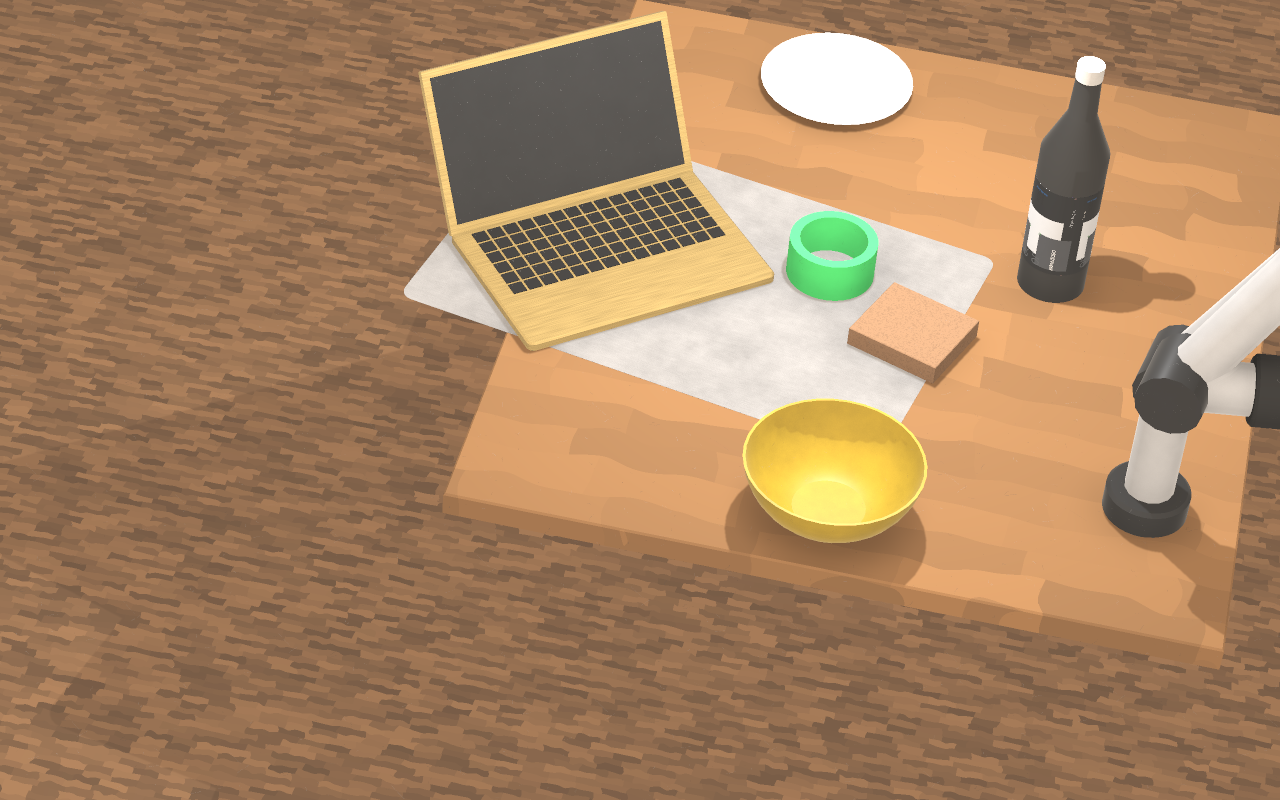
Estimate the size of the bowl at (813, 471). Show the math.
Physical span ≈ 18.5 cm
Opposite edges: (745, 471), (926, 471)
Span in the image = 926 - 745 = 181 px
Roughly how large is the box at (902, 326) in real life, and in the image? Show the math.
Physical span ≈ 11.5 cm
Opposite edges: (866, 310), (959, 353)
Span in the image = √((959 - 866)² + (353 - 310)²) = 102 px
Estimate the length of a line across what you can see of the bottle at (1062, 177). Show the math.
Physical span ≈ 7.4 cm
Opposite edges: (1036, 173), (1104, 185)
Span in the image = √((1104 - 1036)² + (185 - 173)²) = 69 px
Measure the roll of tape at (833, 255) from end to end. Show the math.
Physical span ≈ 9.7 cm
Opposite edges: (788, 249), (875, 262)
Span in the image = √((875 - 788)² + (262 - 249)²) = 88 px
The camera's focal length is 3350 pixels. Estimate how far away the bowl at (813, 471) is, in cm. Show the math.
Distance = focal length × physical span / span in the image = 3350 × 18.5 / 181 = 342.4 cm
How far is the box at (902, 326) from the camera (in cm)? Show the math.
Distance = focal length × physical span / span in the image = 3350 × 11.5 / 102 = 377.7 cm
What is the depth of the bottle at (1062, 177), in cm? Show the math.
Distance = focal length × physical span / span in the image = 3350 × 7.4 / 69 = 359.3 cm
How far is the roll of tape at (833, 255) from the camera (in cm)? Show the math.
Distance = focal length × physical span / span in the image = 3350 × 9.7 / 88 = 369.3 cm
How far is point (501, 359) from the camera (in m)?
3.605
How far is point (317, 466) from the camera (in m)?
4.396
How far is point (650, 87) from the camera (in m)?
3.806
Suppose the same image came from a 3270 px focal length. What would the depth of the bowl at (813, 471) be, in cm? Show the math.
Distance = focal length × physical span / span in the image = 3270 × 18.5 / 181 = 334.2 cm
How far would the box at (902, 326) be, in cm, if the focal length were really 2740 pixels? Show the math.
Distance = focal length × physical span / span in the image = 2740 × 11.5 / 102 = 308.9 cm
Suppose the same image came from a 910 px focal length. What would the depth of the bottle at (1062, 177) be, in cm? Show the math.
Distance = focal length × physical span / span in the image = 910 × 7.4 / 69 = 97.6 cm
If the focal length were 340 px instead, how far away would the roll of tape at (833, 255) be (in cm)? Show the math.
Distance = focal length × physical span / span in the image = 340 × 9.7 / 88 = 37.5 cm
